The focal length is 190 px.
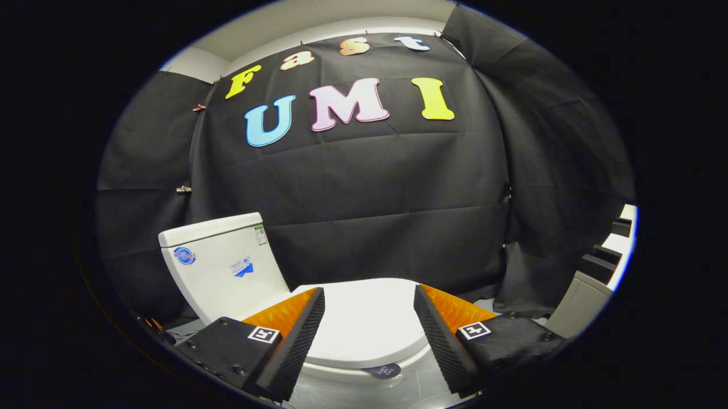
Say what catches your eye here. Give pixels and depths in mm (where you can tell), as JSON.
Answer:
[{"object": "white toilet lid", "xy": [366, 318]}, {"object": "cistern", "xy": [219, 267], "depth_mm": 313}]

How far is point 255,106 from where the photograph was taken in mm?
764

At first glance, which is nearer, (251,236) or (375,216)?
(251,236)

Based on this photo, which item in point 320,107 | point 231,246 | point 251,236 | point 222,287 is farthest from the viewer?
point 320,107

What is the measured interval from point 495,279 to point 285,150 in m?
1.329

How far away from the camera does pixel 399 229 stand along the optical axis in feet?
2.574

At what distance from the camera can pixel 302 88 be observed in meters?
0.748

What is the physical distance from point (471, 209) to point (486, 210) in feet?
0.295

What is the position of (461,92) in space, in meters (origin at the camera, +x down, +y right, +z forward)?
(-0.735, 0.496, 0.700)

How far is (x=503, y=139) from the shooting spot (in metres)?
0.706

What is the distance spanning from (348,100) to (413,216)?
2.296 feet

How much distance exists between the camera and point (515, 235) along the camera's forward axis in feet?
2.365

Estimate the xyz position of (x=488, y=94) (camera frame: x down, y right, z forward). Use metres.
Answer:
(-0.763, 0.675, 0.665)

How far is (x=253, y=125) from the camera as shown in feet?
2.537

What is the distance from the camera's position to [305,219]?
79.8cm

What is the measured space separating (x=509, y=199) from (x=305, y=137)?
1061mm

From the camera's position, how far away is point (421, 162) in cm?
75.7

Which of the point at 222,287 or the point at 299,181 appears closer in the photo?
the point at 222,287
